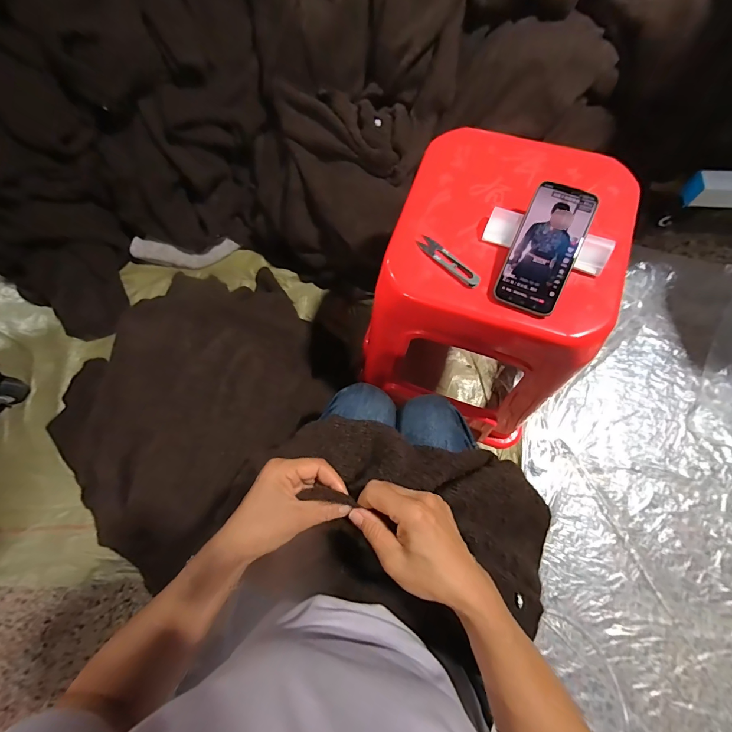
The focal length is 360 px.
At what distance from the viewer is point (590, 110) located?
867 mm

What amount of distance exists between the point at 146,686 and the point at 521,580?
1.270 feet

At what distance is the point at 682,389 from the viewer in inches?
35.74

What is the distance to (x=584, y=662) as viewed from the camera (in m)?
0.756

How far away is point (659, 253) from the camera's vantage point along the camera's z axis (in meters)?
1.041

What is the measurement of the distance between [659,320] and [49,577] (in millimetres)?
1686

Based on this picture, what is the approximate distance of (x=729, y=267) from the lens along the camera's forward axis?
1000 mm

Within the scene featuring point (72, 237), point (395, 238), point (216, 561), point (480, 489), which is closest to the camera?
point (216, 561)

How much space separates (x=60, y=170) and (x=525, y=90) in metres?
1.111

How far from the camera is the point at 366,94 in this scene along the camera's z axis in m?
0.828

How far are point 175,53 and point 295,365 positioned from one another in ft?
2.545

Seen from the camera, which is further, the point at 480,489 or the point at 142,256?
the point at 142,256

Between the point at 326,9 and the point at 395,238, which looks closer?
the point at 395,238

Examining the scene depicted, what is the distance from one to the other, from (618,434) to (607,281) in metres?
0.597

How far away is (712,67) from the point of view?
76.6cm

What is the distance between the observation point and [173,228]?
1.031m

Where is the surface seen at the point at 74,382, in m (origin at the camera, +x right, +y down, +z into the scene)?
(-0.804, 0.046, 0.994)

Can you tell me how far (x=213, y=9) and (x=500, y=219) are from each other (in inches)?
34.95

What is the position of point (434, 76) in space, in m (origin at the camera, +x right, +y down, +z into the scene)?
(0.149, -0.628, 0.782)

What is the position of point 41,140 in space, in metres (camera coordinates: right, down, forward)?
(-0.783, -0.545, 0.871)

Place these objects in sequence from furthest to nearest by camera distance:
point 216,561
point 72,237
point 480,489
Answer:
point 72,237 > point 480,489 > point 216,561

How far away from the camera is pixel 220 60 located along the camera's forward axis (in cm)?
83.5

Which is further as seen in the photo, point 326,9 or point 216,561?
point 326,9
